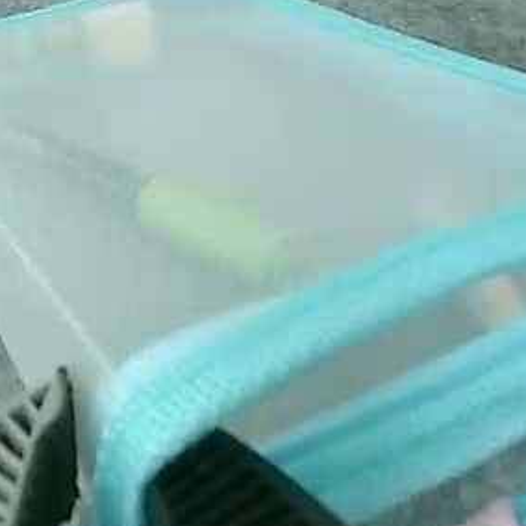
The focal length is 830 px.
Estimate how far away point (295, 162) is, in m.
0.214
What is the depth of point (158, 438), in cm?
10.3
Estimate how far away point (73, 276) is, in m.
0.181
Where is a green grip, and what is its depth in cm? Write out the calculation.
Position in the image: (208, 223)
Endpoints: (141, 194), (285, 258)
Apparent size = √((285 - 141)² + (258 - 194)²) = 158 px
Actual size ≈ 3.9 cm
Distance from the camera = focal length × actual size / apparent size = 830 × 3.9 / 158 = 20.5 cm
